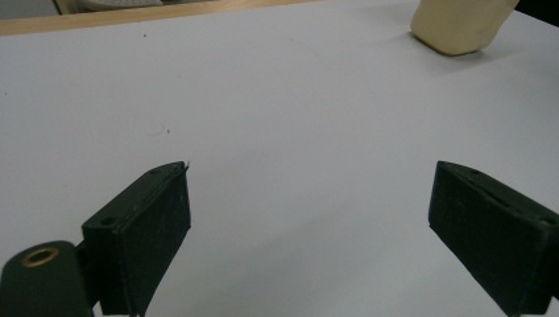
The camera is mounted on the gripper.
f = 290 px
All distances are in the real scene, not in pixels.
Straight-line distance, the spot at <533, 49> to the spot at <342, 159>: 0.375 meters.
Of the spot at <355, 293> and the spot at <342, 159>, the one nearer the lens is the spot at <355, 293>.
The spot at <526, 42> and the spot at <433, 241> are 0.402 meters apart.
